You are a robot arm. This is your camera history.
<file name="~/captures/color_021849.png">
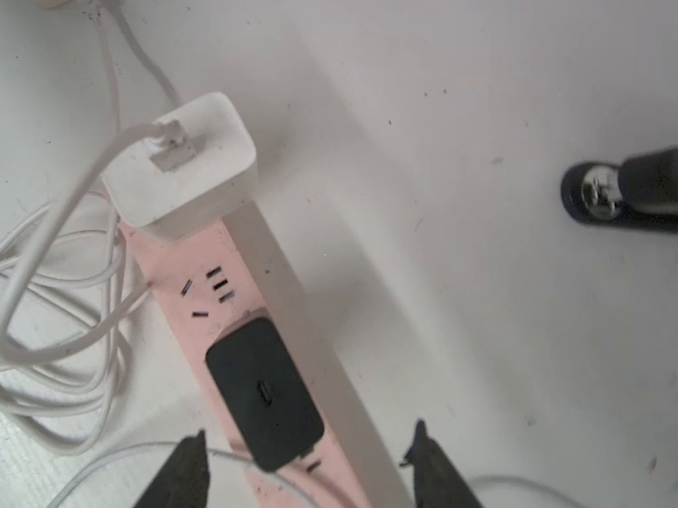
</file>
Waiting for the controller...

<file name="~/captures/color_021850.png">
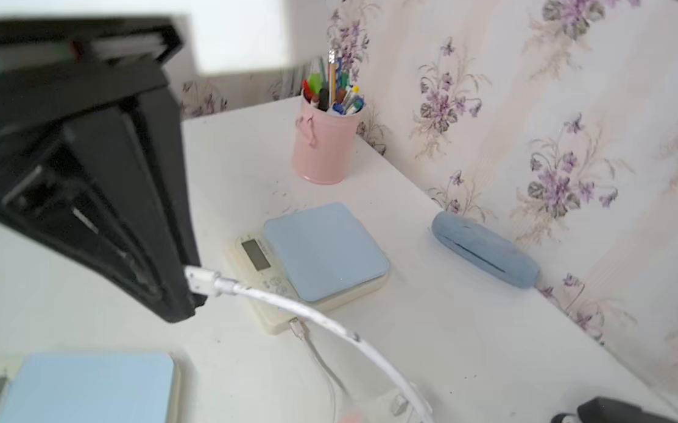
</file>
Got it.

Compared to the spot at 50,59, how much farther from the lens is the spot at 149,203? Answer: 0.022 m.
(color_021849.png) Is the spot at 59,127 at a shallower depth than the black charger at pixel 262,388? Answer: Nope.
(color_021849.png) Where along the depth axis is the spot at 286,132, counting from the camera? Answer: 0.248 m.
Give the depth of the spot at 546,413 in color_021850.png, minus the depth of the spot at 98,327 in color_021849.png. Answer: 0.242 m.
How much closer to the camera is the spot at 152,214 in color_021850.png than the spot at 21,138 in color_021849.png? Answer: 0.076 m.
